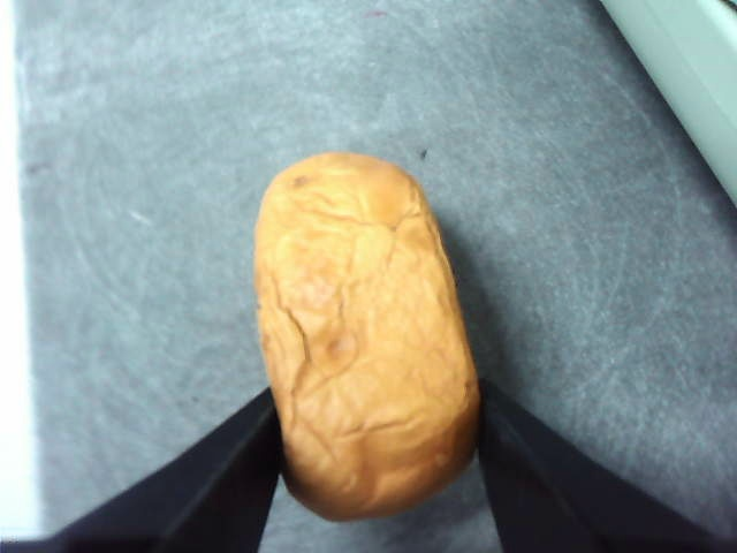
nearer the camera, the spot at column 357, row 236 or the spot at column 221, row 401 = spot at column 357, row 236
range to the spot at column 518, row 328 (meters) = 0.151
camera range to the spot at column 548, row 324 (meters) = 0.150
the spot at column 597, row 224 to the spot at column 548, row 324 dist (meters) = 0.036
the spot at column 518, row 328 to the spot at column 357, row 236 dist (meters) = 0.065
viewer distance to the spot at column 597, row 224 (meters) = 0.160
